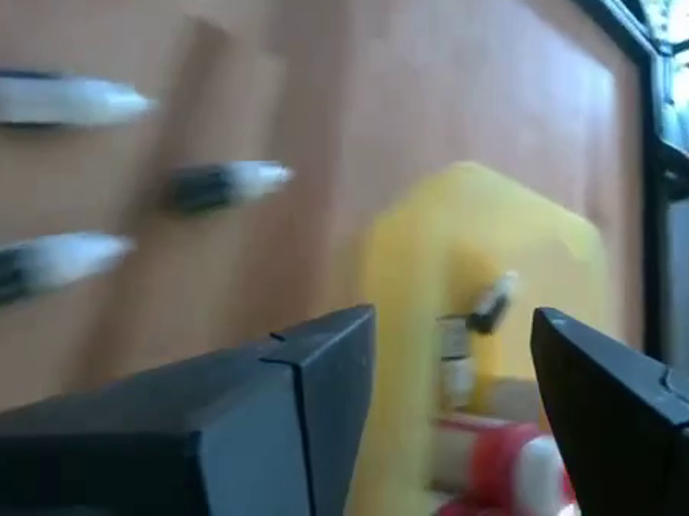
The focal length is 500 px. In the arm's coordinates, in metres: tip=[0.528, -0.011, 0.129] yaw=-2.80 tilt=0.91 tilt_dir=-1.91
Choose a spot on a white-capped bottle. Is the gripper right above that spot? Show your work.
White-capped bottle: at (17, 97)
Where the gripper would land: (244, 358)
Error right in the image: about -0.091 m
Error up in the image: about 0.076 m
Image right, in the arm's axes = (cos(yaw), sin(yaw)) = (cos(-2.80), sin(-2.80)) = (-0.942, -0.335)
Image up, in the arm's axes = (-sin(yaw), cos(yaw)) = (0.335, -0.942)
Move = error right * image right + error up * image up = -0.091 * (-0.942, -0.335) + 0.076 * (0.335, -0.942) = (0.111, -0.041) m
Goal = tip + move = (0.528, -0.011) + (0.111, -0.041) = (0.639, -0.052) m
Distance to move = sqrt(0.111^2 + (-0.041)^2) = 0.118 m
Lined up (within 0.02 m)? 0.118 >= 0.02, so no
